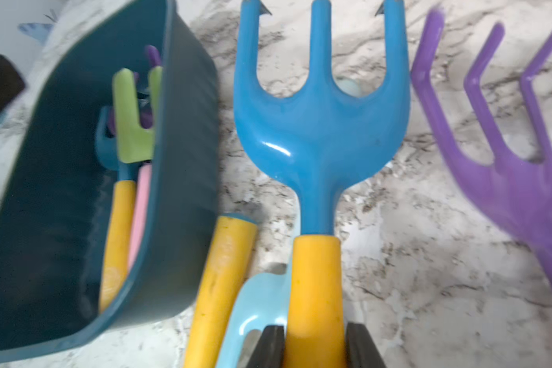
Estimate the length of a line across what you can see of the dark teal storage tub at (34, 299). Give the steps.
Physical span ≈ 20.7 cm
Opposite edges: (66, 348), (175, 6)
Span in the image = √((175 - 66)² + (348 - 6)²) = 359 px
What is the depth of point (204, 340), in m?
0.150
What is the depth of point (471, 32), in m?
0.164
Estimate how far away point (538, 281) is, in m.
0.115
